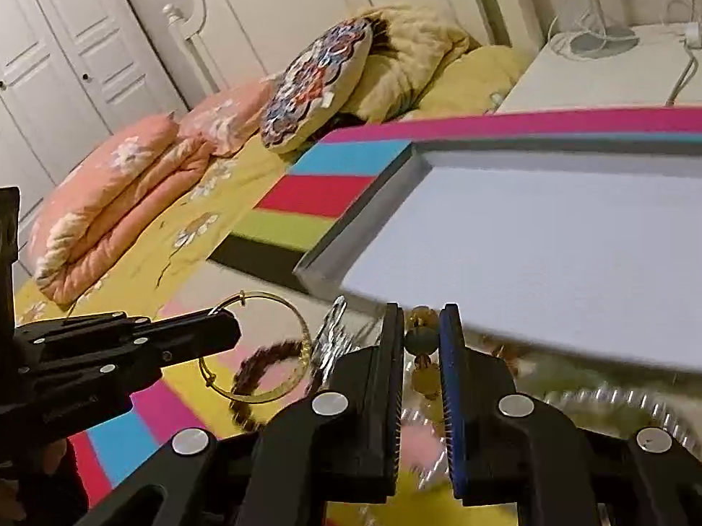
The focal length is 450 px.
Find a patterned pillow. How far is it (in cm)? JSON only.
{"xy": [318, 79], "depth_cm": 89.3}
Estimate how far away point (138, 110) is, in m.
1.958
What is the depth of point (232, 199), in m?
1.005
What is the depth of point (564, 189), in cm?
31.9
